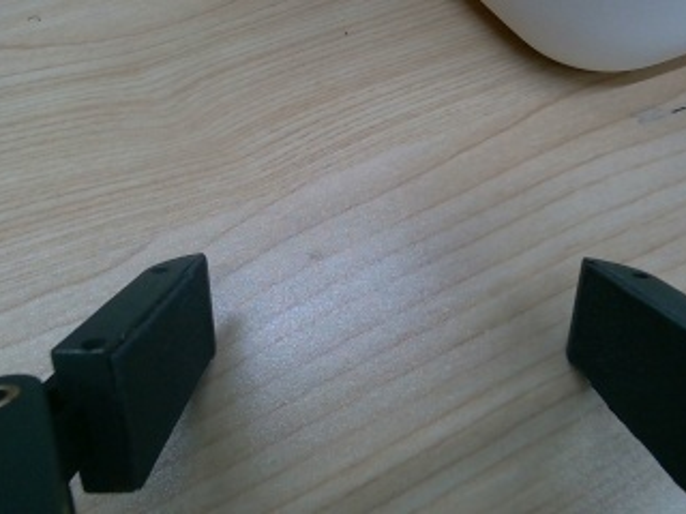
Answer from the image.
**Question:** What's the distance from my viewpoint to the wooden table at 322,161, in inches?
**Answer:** 5.1

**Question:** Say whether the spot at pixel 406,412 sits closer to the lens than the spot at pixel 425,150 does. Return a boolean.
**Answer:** true

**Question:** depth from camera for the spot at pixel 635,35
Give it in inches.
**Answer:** 4.9

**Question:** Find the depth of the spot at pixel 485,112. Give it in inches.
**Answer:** 5.4

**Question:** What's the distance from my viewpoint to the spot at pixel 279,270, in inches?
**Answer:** 4.5

